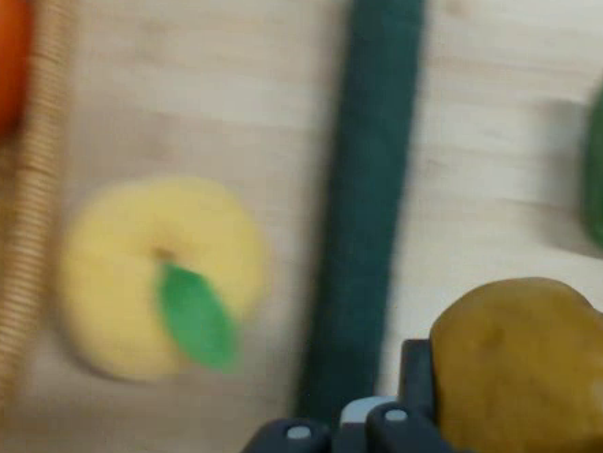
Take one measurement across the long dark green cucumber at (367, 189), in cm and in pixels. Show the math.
Real span ≈ 3.1 cm
Opposite edges: (328, 184), (402, 195)
Span in pixels = √((402 − 328)² + (195 − 184)²) = 75 px
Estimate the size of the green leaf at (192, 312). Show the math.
Real span ≈ 4.2 cm
Opposite edges: (164, 266), (226, 367)
Span in pixels = √((226 − 164)² + (367 − 266)²) = 119 px
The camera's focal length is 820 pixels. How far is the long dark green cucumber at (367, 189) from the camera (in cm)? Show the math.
Depth = focal length × real span / span in pixels = 820 × 3.1 / 75 = 33.9 cm
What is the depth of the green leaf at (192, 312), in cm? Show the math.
Depth = focal length × real span / span in pixels = 820 × 4.2 / 119 = 28.9 cm
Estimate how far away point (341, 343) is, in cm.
32.6
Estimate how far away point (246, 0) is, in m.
0.401
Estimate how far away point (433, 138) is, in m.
0.389
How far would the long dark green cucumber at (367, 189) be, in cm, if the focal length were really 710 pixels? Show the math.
Depth = focal length × real span / span in pixels = 710 × 3.1 / 75 = 29.3 cm
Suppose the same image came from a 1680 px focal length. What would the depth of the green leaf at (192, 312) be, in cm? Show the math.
Depth = focal length × real span / span in pixels = 1680 × 4.2 / 119 = 59.3 cm
